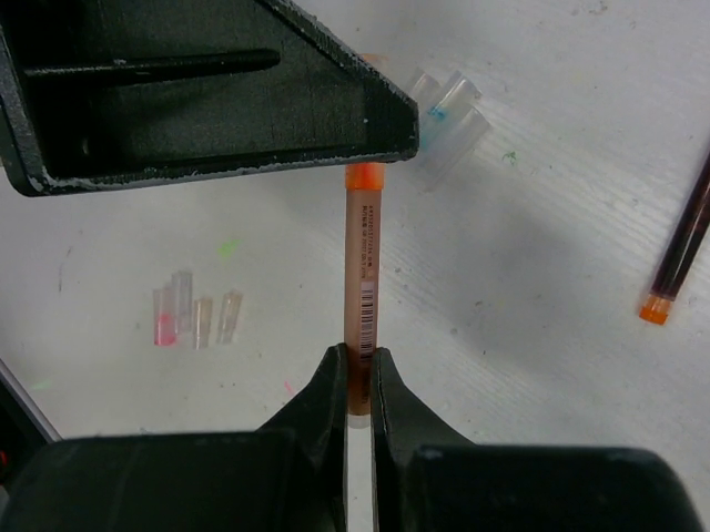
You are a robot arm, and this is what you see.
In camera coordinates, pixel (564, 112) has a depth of 18.8 centimeters.
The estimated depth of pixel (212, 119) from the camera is 9.7 centimeters.
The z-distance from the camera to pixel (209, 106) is 9.6 centimeters.
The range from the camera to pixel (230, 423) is 28.5 centimeters.
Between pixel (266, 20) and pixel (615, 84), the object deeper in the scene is pixel (615, 84).
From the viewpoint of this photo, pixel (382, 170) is 13.1 centimeters away.
